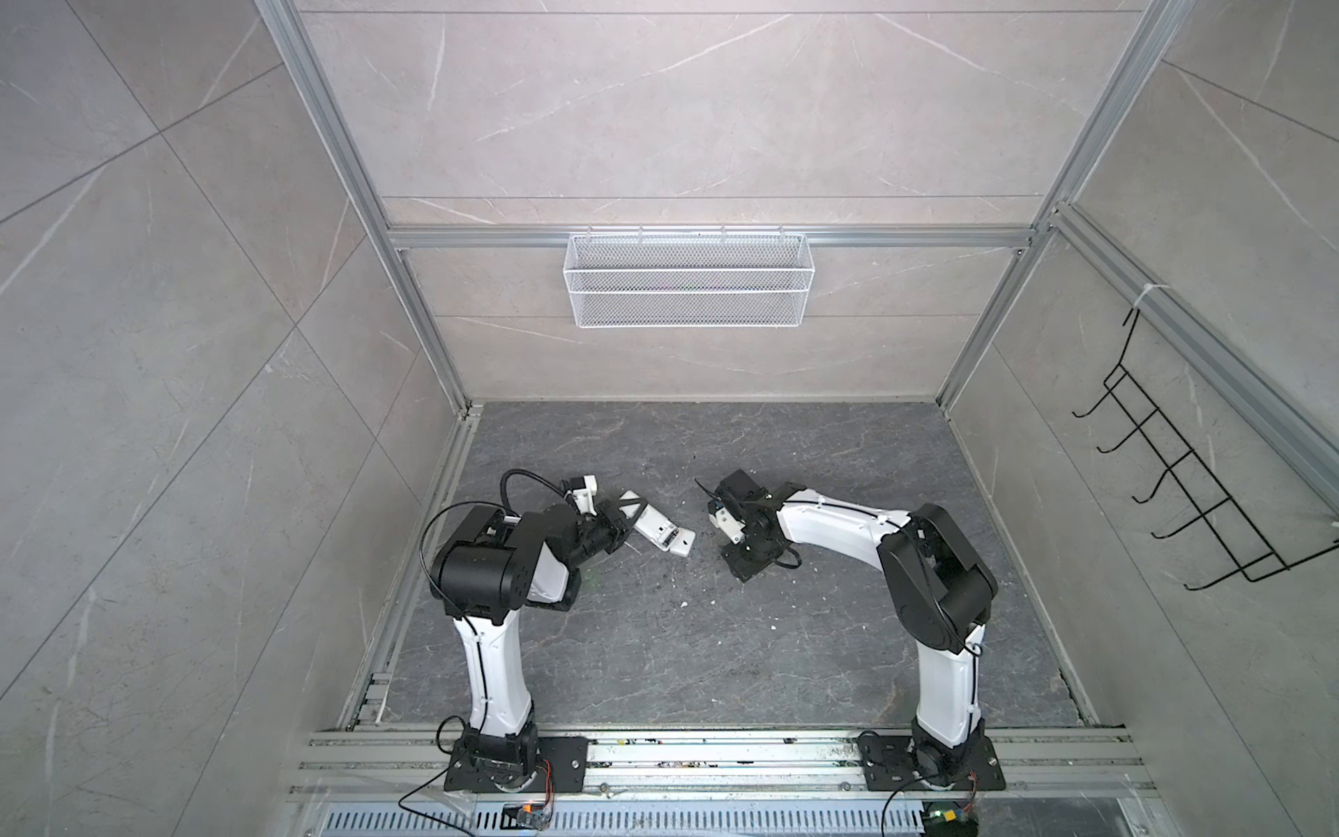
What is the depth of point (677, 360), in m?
1.179
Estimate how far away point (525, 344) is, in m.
1.139
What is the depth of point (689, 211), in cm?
91.4
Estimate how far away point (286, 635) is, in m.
0.726
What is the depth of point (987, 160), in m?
0.848
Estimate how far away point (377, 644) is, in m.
0.914
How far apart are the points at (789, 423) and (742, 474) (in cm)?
43.6
